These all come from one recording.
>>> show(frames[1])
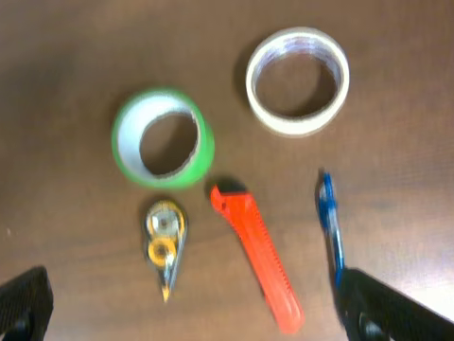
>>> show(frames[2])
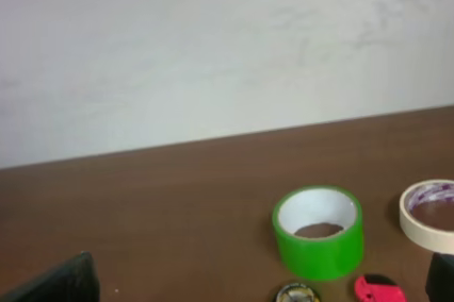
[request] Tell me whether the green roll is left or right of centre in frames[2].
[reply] right
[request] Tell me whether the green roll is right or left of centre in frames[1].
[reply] left
